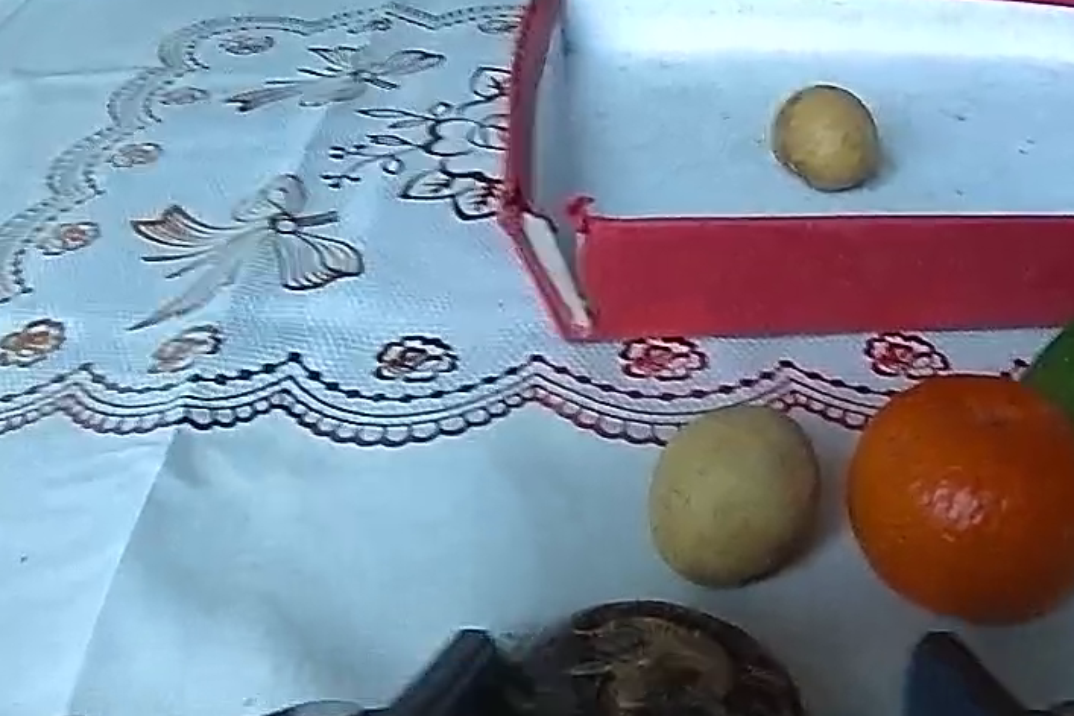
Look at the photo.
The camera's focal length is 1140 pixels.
**Question:** Taking x as the pixel column, increasing rightward, which object would argmin over x return: the potato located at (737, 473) or the orange located at (974, 500)? Format: JSON
**Answer:** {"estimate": "the potato"}

**Question:** A tool is carried from the orange located at (974, 500) straight over to the potato. Does it head left or right in the picture? Format: JSON
**Answer:** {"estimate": "left"}

